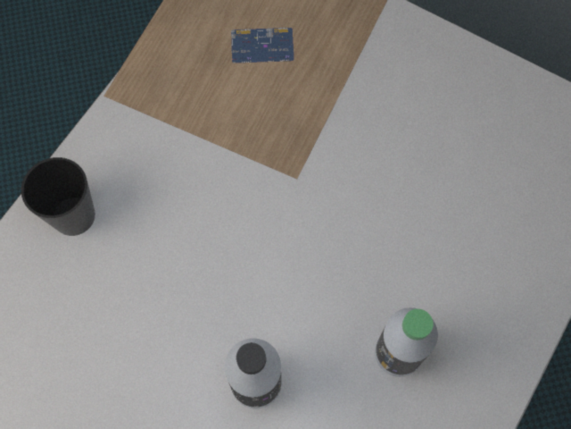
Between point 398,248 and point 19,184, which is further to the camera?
point 19,184

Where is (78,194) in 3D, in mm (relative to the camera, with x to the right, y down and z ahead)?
(-263, -26, 1010)

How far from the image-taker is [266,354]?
816 millimetres

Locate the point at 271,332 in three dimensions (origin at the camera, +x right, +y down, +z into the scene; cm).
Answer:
(-1.7, 14.3, 95.9)

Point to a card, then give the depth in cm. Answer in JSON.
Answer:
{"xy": [262, 45], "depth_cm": 110.5}

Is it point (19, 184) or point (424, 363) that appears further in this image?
point (19, 184)

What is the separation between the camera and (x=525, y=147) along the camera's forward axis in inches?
41.33

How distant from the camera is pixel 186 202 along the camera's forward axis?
102.1cm

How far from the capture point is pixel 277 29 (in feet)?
3.654

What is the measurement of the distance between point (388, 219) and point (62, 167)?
0.410 metres

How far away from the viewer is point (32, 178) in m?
0.943

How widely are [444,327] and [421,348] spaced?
0.142 meters

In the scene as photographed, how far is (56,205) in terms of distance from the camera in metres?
1.011

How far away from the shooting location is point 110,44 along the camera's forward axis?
6.431 ft

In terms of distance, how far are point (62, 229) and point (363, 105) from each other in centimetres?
42.6

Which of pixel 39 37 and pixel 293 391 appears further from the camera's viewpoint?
pixel 39 37

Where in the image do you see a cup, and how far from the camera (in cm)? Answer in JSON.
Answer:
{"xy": [59, 195], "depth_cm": 100.4}

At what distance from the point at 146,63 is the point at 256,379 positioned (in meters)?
0.498

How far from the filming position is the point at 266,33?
111.2 centimetres
